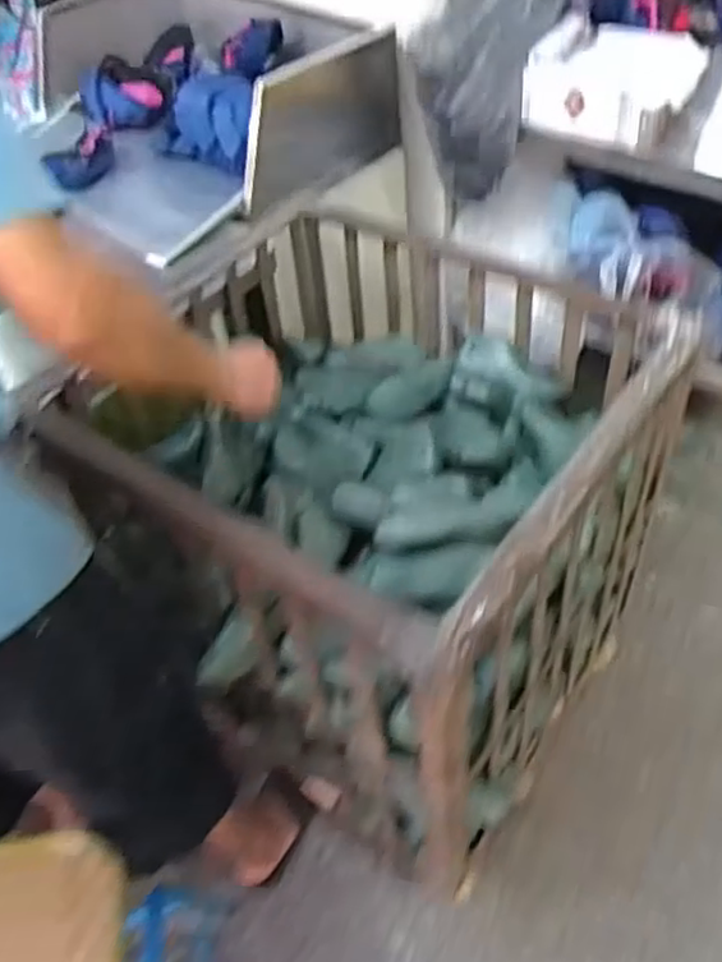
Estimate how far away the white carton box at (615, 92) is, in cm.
153.0
